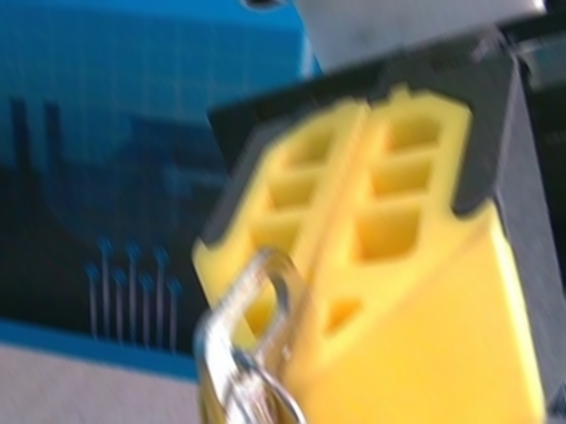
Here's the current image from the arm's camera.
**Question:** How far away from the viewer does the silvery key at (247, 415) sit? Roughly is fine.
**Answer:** about 0.07 m

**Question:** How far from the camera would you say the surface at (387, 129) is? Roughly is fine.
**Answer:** about 0.11 m

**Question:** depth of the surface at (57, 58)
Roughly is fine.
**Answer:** about 0.71 m

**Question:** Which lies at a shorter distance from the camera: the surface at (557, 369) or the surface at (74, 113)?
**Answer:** the surface at (557, 369)

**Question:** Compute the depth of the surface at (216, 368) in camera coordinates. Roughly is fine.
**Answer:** about 0.07 m

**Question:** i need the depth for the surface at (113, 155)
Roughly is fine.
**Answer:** about 0.73 m

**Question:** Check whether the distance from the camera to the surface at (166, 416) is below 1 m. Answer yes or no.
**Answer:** yes

